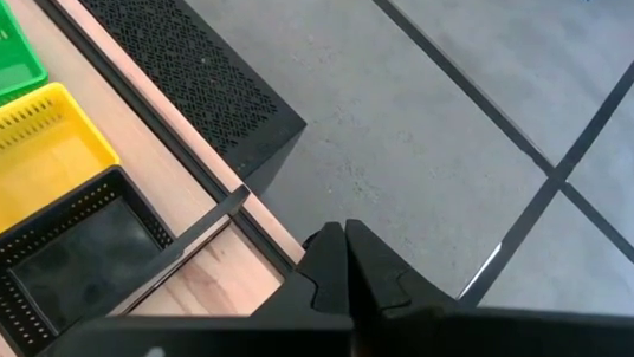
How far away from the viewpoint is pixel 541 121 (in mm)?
1919

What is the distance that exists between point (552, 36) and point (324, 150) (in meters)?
1.59

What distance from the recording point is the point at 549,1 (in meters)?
2.24

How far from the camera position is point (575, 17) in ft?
7.42

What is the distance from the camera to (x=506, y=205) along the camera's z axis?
1700mm

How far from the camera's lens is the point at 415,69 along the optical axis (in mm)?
1788

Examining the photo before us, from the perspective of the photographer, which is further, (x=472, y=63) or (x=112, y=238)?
(x=472, y=63)

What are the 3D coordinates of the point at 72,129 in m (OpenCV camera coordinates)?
(-0.277, -0.056, 0.416)

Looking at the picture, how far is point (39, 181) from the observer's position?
1.323 ft

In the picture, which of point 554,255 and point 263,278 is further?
point 554,255

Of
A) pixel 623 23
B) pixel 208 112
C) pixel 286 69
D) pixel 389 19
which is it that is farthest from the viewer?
pixel 623 23

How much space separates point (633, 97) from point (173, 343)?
9.278 feet

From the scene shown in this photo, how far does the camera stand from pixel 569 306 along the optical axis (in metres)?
1.63

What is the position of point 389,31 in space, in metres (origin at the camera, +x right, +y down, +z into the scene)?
(0.343, -0.700, 1.814)

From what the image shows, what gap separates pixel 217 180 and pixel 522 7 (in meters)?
2.31

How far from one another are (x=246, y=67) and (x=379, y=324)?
875 millimetres

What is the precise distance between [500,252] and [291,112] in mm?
1200

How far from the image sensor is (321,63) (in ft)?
5.41

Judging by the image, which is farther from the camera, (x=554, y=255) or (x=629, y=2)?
(x=629, y=2)

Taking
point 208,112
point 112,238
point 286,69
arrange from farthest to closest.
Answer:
1. point 286,69
2. point 208,112
3. point 112,238

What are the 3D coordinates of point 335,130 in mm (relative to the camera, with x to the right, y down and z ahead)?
(73, -196, 1567)

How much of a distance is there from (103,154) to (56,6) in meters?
0.26

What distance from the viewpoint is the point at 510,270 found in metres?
1.60
